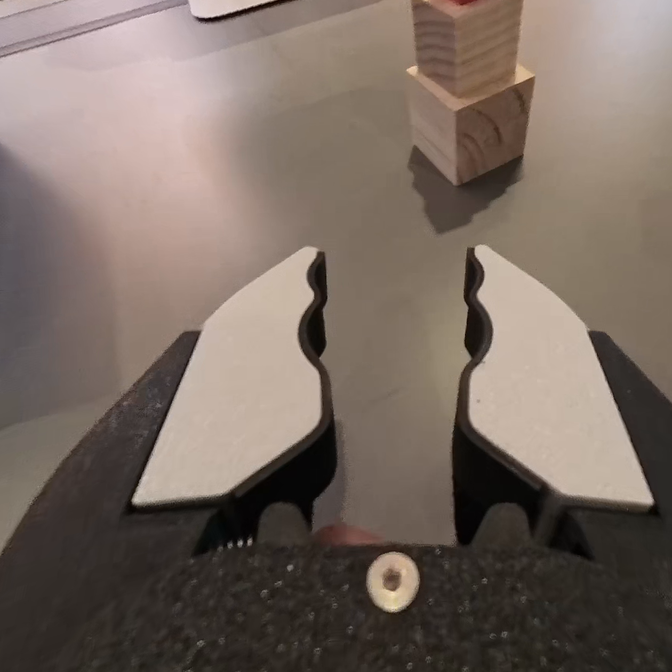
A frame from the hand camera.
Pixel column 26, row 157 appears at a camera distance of 34.9 centimetres.
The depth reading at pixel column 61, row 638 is 5.8 centimetres.
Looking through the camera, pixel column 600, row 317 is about 17.8 centimetres away.
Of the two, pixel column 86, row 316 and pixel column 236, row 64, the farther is pixel column 236, row 64.
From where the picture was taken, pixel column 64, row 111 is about 37.6 centimetres away.
